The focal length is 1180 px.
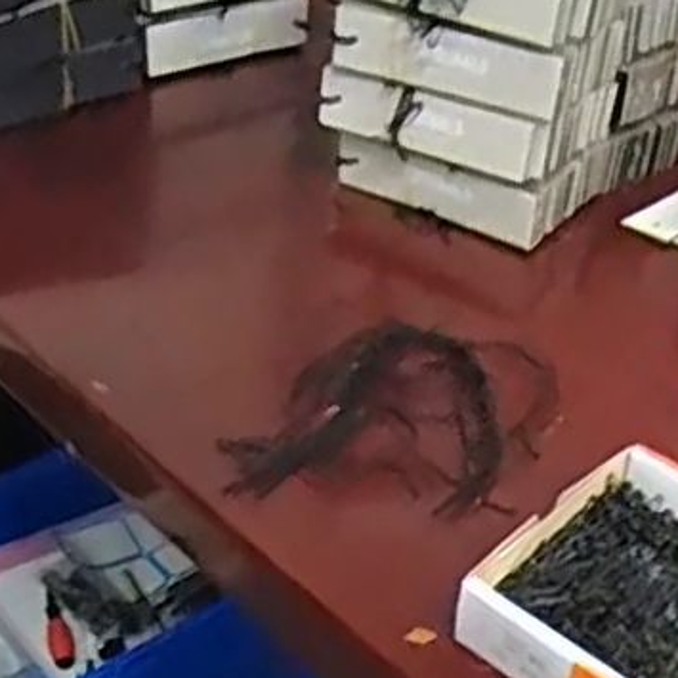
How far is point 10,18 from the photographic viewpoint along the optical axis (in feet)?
2.237

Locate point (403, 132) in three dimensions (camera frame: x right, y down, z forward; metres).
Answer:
(0.035, -0.110, 0.642)

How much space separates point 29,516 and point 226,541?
211 mm

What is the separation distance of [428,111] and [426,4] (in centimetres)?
5.7

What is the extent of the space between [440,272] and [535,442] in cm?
17.7

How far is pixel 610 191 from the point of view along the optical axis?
27.58 inches

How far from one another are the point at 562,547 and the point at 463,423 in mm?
103

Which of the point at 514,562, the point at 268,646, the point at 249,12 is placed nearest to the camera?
the point at 514,562

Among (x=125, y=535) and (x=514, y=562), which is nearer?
(x=514, y=562)

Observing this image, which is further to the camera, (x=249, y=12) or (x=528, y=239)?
(x=249, y=12)

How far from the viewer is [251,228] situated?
930mm

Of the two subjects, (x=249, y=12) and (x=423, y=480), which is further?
(x=249, y=12)

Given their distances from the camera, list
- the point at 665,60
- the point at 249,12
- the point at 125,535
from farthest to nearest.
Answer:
the point at 125,535 > the point at 249,12 > the point at 665,60

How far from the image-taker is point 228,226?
923 millimetres

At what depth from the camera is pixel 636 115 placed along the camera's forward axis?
2.279ft

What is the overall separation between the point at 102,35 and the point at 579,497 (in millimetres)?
444

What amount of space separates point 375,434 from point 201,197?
16.68 inches

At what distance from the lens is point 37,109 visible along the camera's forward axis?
72.8cm

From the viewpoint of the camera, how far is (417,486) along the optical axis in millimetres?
491

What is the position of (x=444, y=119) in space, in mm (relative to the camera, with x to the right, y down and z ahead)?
(56, -116, 634)

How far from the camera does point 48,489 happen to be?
1.215m

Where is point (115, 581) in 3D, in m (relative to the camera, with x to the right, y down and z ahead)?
(-0.226, 0.247, 1.206)

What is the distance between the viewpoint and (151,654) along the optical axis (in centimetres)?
109.7
